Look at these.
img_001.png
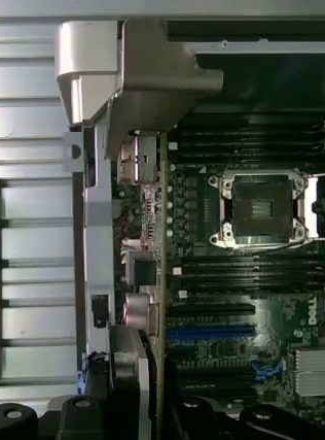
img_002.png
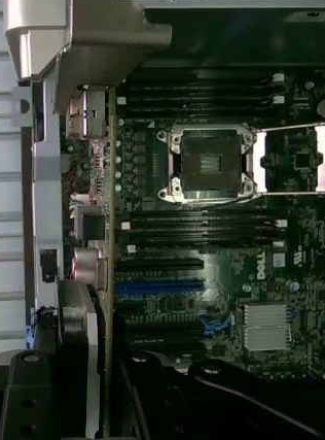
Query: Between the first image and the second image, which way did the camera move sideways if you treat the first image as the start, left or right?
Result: right
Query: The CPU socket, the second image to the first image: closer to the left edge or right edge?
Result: right edge
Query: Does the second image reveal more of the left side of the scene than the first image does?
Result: no
